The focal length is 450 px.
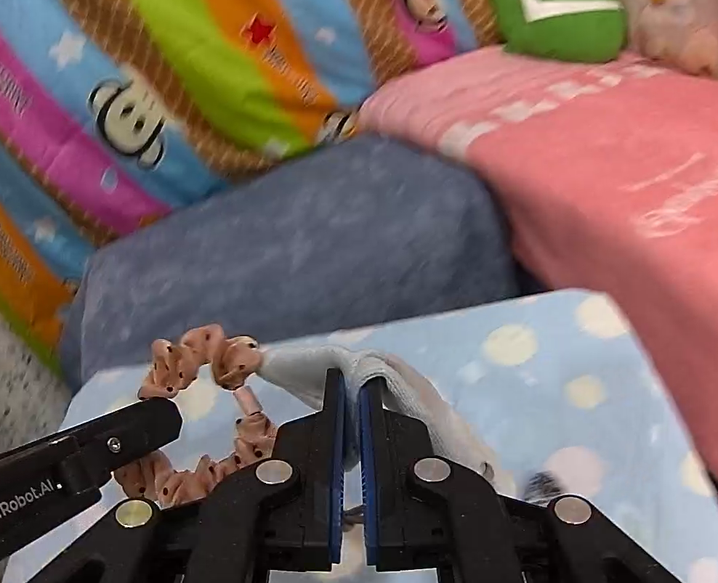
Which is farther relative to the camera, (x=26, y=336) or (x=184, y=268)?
(x=26, y=336)

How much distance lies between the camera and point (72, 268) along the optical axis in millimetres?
826

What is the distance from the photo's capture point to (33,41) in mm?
525

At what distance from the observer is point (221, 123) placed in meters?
0.805

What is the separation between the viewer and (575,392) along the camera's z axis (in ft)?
1.161

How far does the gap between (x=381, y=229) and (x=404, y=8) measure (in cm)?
55.8

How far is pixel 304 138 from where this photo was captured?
919mm

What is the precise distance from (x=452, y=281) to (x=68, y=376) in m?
0.783

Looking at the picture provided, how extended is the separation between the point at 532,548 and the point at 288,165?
94.7 cm

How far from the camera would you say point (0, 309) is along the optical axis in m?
0.695

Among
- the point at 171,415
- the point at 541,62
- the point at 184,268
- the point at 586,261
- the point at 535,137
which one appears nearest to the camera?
the point at 171,415

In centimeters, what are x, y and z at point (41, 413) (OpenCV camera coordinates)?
(-58.6, 23.4, 66.2)

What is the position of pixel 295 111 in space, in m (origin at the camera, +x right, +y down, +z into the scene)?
(-0.130, -0.368, 0.866)

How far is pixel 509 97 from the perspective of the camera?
2.574 ft

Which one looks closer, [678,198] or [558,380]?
[558,380]

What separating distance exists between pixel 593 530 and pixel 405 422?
0.166 feet

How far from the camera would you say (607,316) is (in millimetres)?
411

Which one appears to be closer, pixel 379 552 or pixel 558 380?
pixel 379 552

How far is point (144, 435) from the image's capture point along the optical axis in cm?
14.0

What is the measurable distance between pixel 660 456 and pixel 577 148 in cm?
46.1

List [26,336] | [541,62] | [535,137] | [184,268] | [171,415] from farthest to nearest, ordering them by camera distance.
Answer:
[541,62] > [26,336] > [184,268] > [535,137] > [171,415]

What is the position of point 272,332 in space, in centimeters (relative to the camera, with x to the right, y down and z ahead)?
(-11.9, 5.8, 61.4)

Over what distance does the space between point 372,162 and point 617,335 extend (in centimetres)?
58.4
